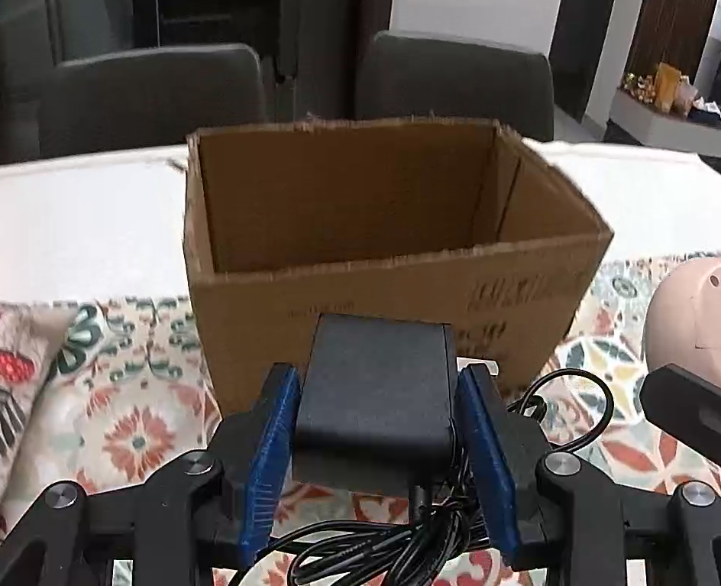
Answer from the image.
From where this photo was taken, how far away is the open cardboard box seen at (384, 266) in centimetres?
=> Around 20.6 cm.
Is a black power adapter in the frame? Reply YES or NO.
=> YES.
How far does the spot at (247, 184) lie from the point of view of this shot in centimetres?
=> Around 31.9 cm.
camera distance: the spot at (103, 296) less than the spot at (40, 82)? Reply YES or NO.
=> YES.
